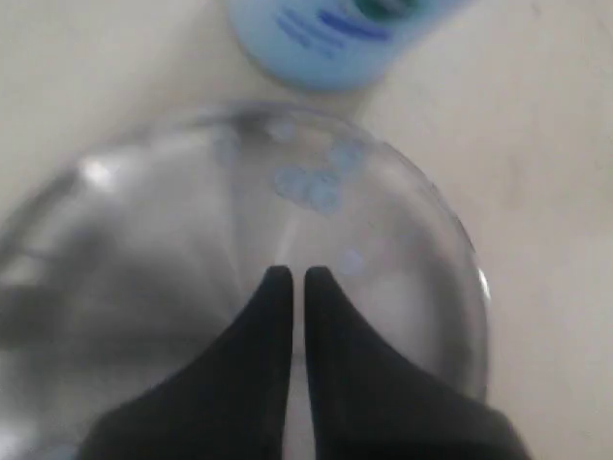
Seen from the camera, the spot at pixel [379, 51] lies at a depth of 0.175 metres.
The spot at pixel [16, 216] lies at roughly 0.184 metres from the camera.
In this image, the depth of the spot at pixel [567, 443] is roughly 0.239 metres.
